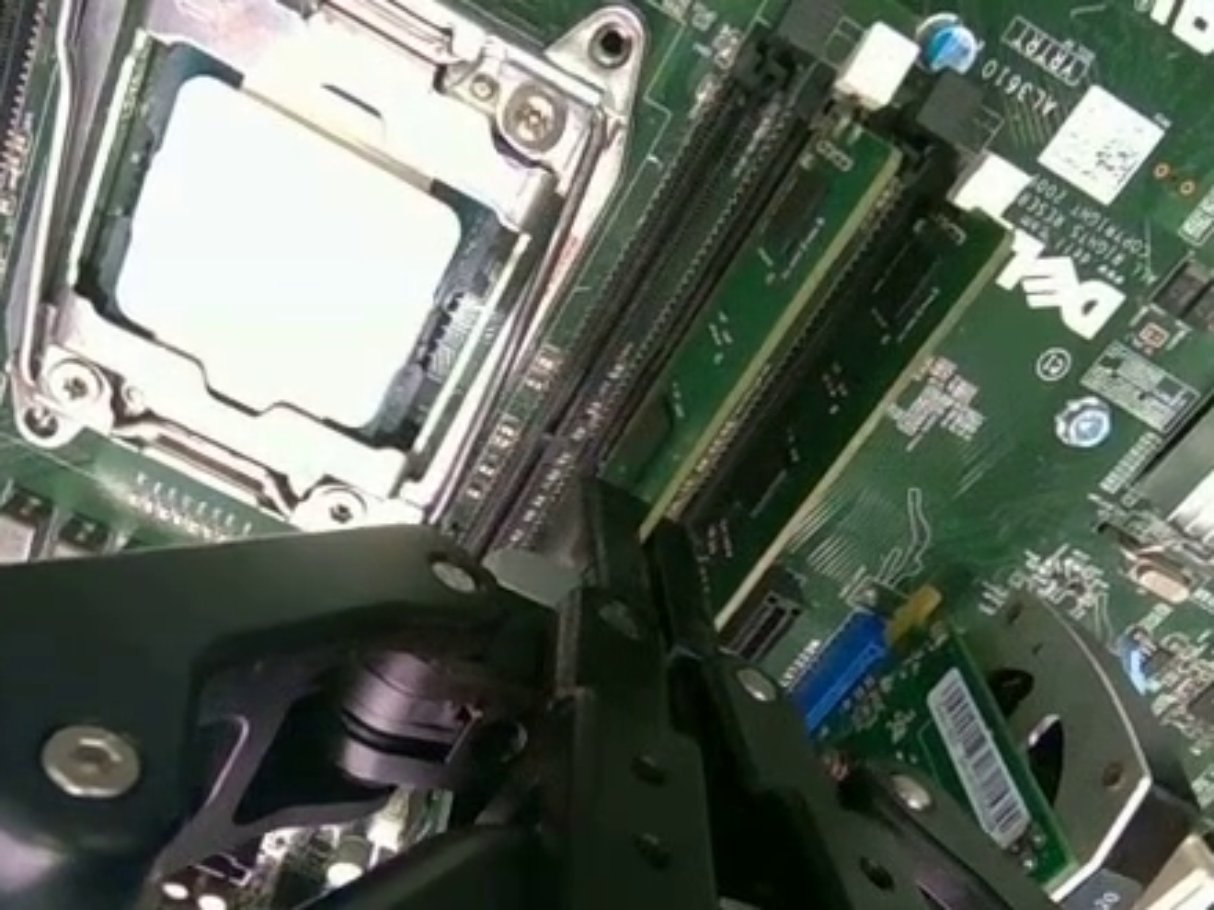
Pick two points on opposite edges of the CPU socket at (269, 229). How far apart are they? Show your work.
Physical size: about 7.9 cm
Edges: (39, 186), (565, 286)
Size in pixels = sqrt((565 - 39)^2 + (286 - 186)^2) = 535 px
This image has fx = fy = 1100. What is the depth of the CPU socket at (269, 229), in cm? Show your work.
Depth = focal length * physical size / size in pixels = 1100 * 7.9 / 535 = 16.2 cm
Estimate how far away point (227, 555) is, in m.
0.10
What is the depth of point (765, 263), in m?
0.16
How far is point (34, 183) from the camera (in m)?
0.16
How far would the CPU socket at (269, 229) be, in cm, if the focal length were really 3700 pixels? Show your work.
Depth = focal length * physical size / size in pixels = 3700 * 7.9 / 535 = 54.6 cm
